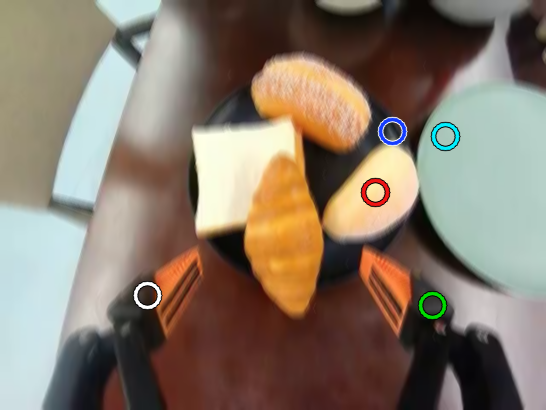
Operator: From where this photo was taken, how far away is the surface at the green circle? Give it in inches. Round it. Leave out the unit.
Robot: 4
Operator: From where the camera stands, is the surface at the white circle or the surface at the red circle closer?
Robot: surface at the white circle
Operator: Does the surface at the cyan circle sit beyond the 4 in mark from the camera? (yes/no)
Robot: yes
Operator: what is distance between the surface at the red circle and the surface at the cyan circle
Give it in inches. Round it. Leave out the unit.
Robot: 6
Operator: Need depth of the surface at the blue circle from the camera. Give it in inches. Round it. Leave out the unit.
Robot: 10
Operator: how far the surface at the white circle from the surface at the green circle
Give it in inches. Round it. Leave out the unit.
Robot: 6
